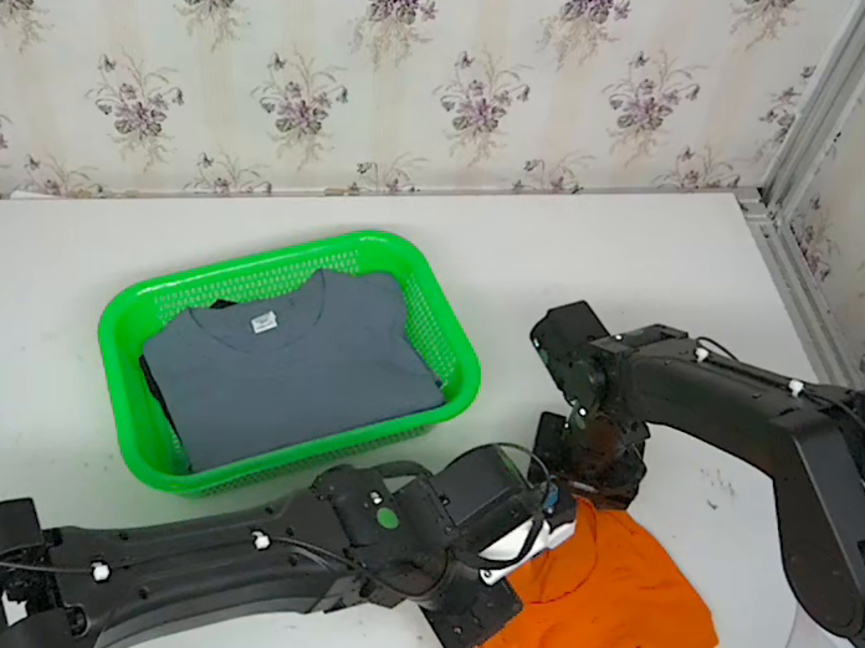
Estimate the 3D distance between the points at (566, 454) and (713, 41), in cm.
57.5
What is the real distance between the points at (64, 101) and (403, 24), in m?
0.441
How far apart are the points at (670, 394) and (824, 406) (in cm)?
12.1
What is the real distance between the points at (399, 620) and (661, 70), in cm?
73.7
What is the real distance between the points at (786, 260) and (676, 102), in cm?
25.6
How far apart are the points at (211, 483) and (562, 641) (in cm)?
35.6
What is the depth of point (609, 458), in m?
0.821
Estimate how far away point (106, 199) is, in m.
1.258
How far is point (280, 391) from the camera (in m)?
1.011
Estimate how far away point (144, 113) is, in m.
1.185
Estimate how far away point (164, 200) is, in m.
1.256
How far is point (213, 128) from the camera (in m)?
1.187
